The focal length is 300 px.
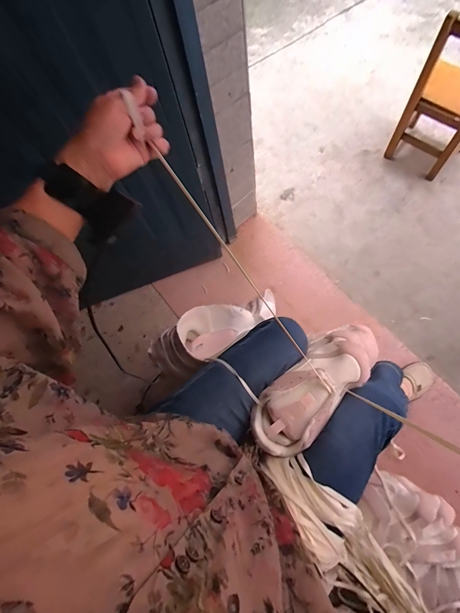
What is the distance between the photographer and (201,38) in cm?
58.2

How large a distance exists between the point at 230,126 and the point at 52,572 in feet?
2.907

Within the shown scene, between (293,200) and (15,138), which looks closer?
(15,138)

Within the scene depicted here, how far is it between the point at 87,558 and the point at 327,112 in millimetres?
1827

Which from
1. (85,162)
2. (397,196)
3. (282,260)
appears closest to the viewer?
(85,162)

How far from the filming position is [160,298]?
1100 millimetres

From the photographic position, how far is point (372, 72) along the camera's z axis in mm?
1619

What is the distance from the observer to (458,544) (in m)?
0.611

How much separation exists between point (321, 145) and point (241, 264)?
2.491 ft

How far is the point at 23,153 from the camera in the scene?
309 mm

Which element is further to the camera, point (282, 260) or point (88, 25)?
point (282, 260)

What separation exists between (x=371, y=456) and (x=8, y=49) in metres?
0.593

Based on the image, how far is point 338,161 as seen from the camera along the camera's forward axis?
131.8cm

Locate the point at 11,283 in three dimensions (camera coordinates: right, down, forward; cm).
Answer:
(-21.1, -2.2, 30.4)

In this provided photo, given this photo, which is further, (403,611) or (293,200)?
(293,200)

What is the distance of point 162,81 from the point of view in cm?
52.2

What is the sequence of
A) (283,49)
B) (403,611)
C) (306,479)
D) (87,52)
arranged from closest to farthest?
(87,52)
(306,479)
(403,611)
(283,49)

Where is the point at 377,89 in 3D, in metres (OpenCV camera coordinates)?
(0.801, -1.162, 1.549)

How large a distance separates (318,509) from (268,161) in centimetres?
134.2

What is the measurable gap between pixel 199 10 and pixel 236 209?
1.854 ft

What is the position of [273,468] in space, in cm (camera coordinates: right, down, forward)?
(7.3, 25.9, 46.6)

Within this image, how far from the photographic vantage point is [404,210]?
1180mm

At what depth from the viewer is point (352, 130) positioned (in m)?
1.415
